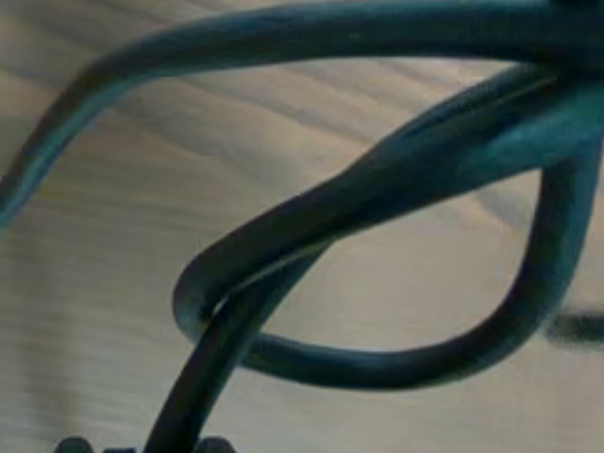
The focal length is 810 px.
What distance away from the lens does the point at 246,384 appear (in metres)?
0.213

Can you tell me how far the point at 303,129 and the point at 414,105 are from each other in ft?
0.126

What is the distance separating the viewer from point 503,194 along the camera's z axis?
25.9 cm

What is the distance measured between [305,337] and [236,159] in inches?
2.06

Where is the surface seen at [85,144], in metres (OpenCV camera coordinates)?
(-0.057, -0.022, 0.206)

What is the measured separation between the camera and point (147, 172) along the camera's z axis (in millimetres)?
212

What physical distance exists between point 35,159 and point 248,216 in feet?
0.197

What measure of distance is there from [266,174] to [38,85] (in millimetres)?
67

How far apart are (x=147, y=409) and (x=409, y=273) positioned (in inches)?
3.37

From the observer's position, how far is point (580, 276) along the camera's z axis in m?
0.265

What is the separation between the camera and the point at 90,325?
19.9cm

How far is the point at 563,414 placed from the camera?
25.3 cm

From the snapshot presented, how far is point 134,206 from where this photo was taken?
20.9 cm

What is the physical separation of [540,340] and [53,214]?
14.8 centimetres

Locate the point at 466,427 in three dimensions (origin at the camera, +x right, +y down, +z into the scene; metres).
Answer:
(0.044, 0.056, 0.239)

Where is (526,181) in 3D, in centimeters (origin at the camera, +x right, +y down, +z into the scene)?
(6.6, -1.4, 26.3)

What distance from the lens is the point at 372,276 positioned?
9.25 inches

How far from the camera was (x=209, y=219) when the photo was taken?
0.712 ft
